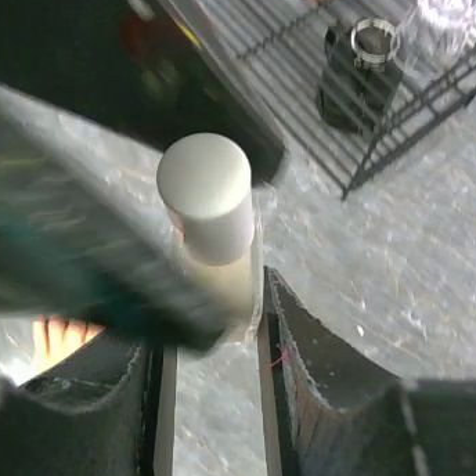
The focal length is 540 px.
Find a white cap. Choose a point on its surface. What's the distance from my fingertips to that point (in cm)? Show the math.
Where the fingertips would meet: at (220, 280), depth ≈ 14.9 cm
White cap: at (204, 176), depth ≈ 9.3 cm
Forward = object depth − fingertip depth = 9.3 − 14.9 = -5.6 cm
Right of the fingertips ≈ -0.2 cm
Down from the fingertips ≈ -2.6 cm
Total distance = √(forward² + right² + down²) = √((-5.6)² + (-0.2)² + (-2.6)²) = 6.2 cm
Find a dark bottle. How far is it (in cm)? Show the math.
Pixel: (360, 79)
Opposite edges: (325, 70), (400, 80)
Size in the image = √((400 − 325)² + (80 − 70)²) = 76 px
Actual size ≈ 8.0 cm
Depth = focal length × actual size ÷ size in the image = 540 × 8.0 ÷ 76 = 56.8 cm
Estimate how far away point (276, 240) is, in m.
0.590
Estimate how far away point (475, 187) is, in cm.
60.9
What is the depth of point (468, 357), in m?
0.547
